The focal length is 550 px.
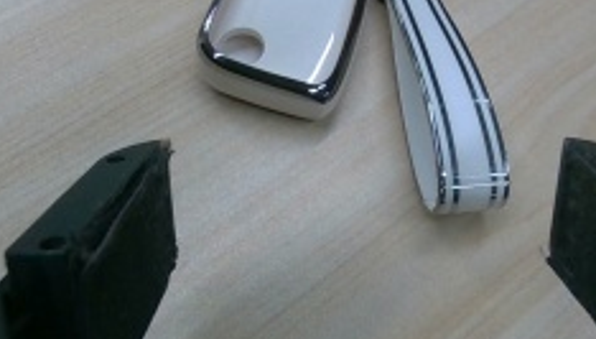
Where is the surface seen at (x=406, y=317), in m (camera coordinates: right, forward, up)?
(0.025, 0.131, -0.034)

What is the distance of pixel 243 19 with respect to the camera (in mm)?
147

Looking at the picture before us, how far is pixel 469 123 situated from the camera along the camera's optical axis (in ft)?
0.424

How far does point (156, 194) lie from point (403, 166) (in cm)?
7.6

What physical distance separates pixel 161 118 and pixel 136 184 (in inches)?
2.66

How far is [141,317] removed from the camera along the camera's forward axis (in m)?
0.084

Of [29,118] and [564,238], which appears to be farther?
[29,118]

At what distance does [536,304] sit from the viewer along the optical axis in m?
0.134

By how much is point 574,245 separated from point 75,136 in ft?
0.393

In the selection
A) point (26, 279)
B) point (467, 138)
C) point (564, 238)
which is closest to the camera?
point (26, 279)

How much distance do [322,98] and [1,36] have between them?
0.309 ft

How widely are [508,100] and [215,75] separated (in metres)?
0.084

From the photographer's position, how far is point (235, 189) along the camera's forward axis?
0.466 feet

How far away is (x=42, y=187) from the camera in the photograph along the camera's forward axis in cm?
14.0

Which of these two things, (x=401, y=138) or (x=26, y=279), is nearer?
(x=26, y=279)

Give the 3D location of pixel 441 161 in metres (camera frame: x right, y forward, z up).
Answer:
(0.033, 0.127, 0.002)

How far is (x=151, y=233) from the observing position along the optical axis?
0.290 feet

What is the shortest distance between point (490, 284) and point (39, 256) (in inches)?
4.13

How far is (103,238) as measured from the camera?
0.240 feet

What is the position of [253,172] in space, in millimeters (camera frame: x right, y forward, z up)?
(-11, 144, 0)

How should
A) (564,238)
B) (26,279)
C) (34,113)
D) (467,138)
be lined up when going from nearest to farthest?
(26,279), (564,238), (467,138), (34,113)

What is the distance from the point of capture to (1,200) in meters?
0.138
